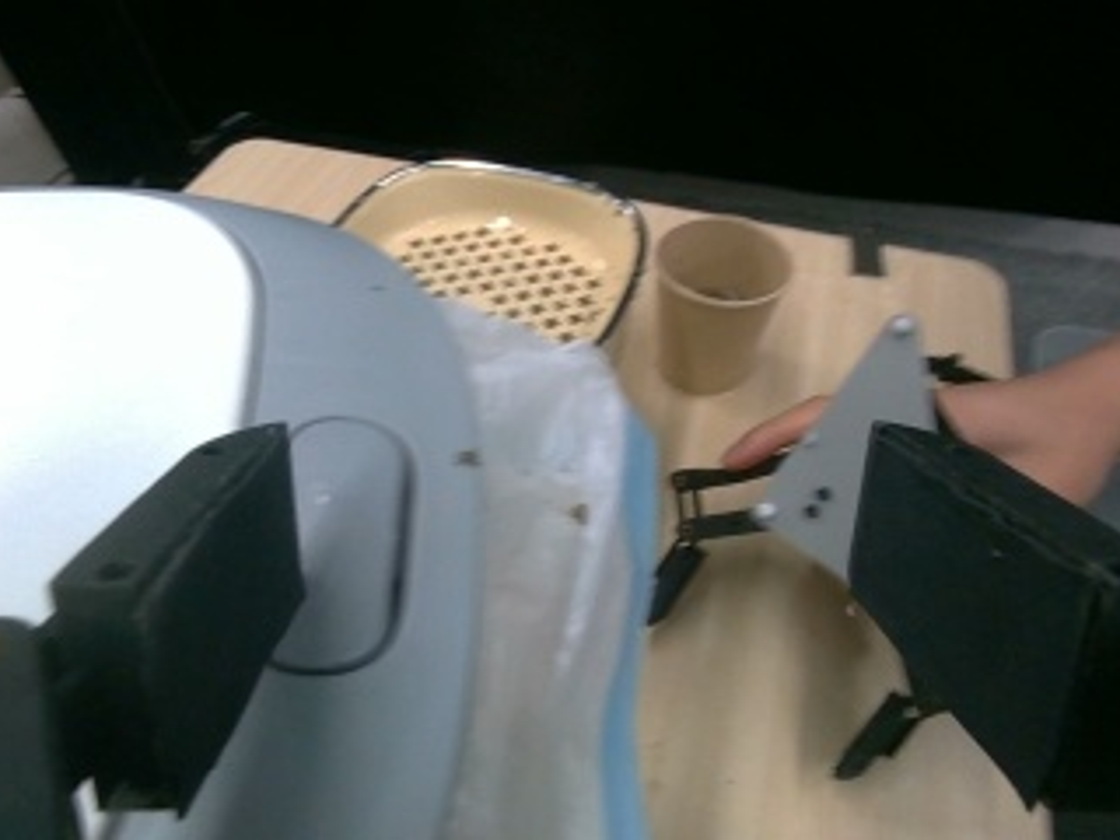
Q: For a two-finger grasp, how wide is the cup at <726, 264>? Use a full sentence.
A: The cup at <726, 264> has a width of 5.9 centimetres.
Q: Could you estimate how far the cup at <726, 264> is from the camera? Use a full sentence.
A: Measured from the camera, the cup at <726, 264> is 43.7 centimetres away.
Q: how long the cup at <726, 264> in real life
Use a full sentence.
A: The length of the cup at <726, 264> is about 9.7 centimetres.
